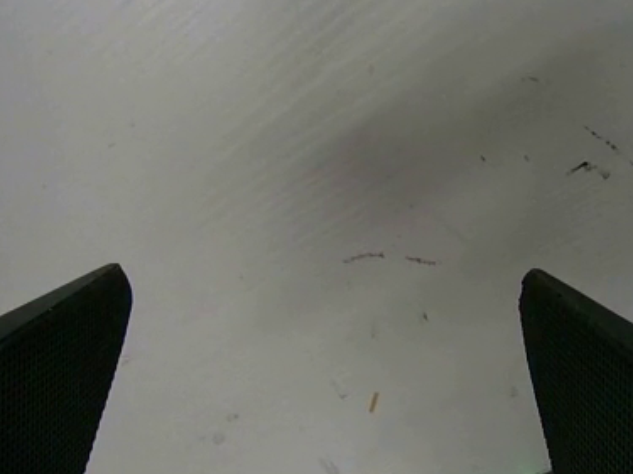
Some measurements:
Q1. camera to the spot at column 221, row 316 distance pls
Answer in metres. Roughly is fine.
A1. 0.27 m.

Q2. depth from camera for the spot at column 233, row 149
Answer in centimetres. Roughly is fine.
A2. 23 cm.

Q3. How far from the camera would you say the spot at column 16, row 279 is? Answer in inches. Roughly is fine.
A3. 11 in.

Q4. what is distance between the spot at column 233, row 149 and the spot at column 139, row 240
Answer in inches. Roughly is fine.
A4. 2 in.

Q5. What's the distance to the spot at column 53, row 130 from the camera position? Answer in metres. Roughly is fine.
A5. 0.24 m.

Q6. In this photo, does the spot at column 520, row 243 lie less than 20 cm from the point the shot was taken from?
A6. No.

